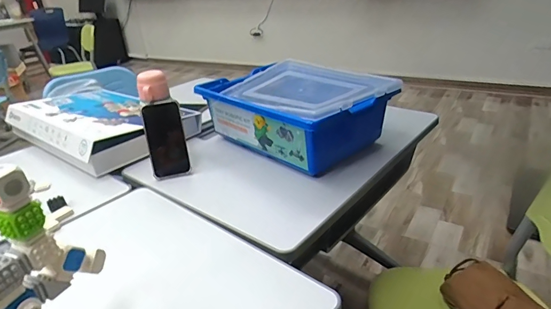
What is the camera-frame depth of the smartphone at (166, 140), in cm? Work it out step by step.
Opposite edges: (160, 102), (175, 176)
Real size across the line of sight ≈ 16.3 cm
Size in pixels = √((175 - 160)² + (176 - 102)²) = 76 px
Focal length ≈ 380 px
Depth = focal length × real size / size in pixels = 380 × 16.3 / 76 = 81.5 cm
